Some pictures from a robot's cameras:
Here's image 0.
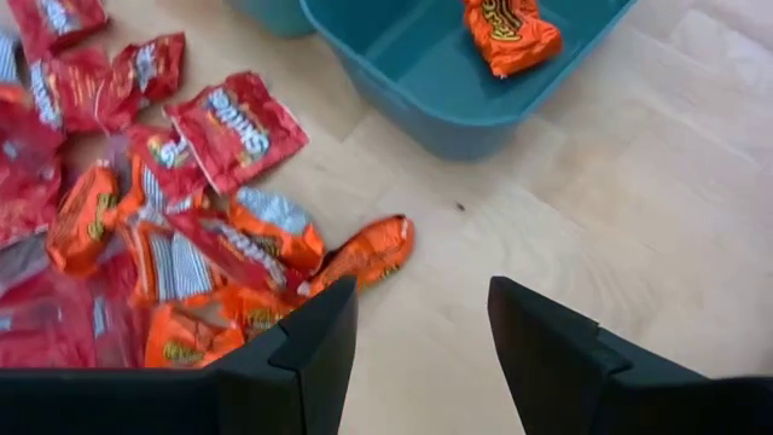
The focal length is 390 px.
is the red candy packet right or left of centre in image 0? Left
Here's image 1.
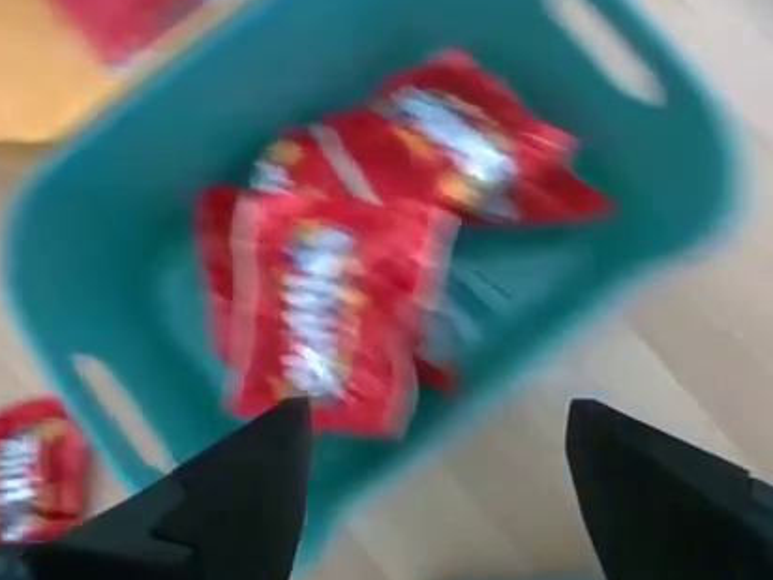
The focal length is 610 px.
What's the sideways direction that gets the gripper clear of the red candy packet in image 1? Right
